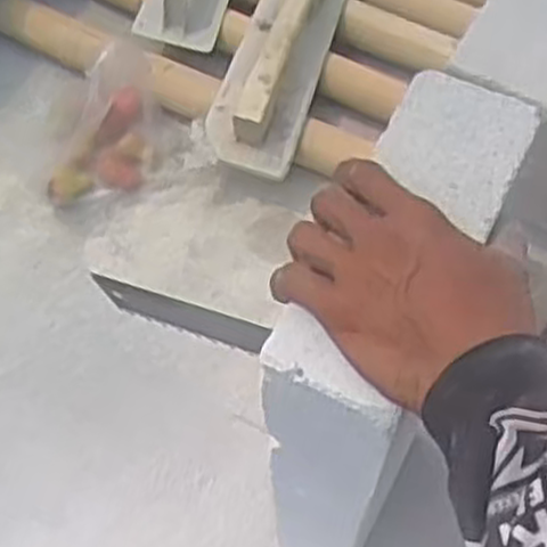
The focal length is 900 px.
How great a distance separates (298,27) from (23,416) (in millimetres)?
576

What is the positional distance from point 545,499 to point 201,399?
762mm

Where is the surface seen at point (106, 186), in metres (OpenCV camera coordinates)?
(-0.212, -0.111, 1.140)

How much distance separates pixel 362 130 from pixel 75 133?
368mm

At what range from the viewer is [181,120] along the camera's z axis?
1185 mm

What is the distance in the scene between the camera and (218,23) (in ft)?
3.886

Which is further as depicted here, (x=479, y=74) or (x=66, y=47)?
(x=66, y=47)

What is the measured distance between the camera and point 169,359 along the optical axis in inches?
42.22

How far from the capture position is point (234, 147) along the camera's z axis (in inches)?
43.58

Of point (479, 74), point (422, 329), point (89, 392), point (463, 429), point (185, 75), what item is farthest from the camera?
point (185, 75)

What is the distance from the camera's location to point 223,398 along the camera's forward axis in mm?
1056

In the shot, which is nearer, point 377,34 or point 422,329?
point 422,329

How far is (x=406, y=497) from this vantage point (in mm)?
870

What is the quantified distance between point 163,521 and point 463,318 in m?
0.677

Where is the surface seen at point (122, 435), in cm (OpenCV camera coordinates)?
(-17.4, 18.7, 103.4)

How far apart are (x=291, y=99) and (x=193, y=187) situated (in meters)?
0.164

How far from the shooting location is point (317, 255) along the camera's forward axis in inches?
17.42

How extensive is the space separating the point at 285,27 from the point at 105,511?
625mm

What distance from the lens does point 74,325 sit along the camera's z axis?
3.561ft

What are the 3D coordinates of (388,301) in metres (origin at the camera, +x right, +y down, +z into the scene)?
(0.052, 0.013, 0.410)

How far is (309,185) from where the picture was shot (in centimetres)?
115.9

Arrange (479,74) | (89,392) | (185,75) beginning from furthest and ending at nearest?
(185,75)
(89,392)
(479,74)
